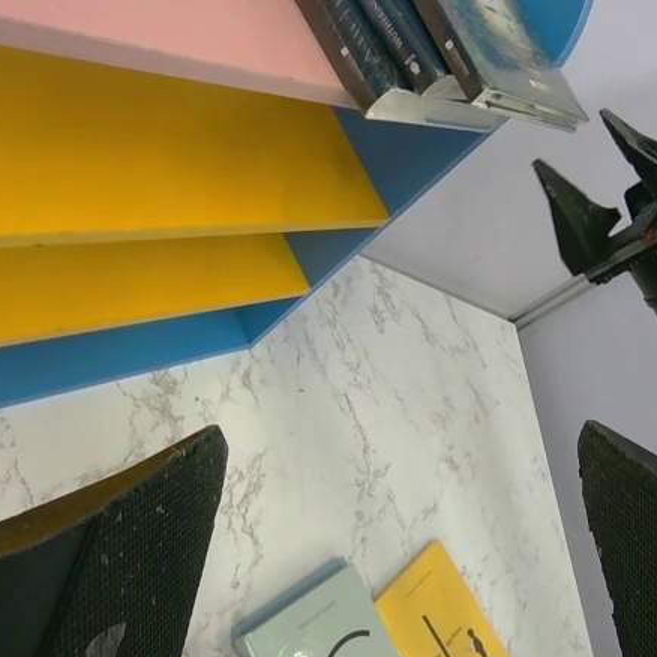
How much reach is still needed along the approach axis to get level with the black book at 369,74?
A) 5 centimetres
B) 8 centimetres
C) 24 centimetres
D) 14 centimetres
C) 24 centimetres

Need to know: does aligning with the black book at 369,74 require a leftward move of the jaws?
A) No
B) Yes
B) Yes

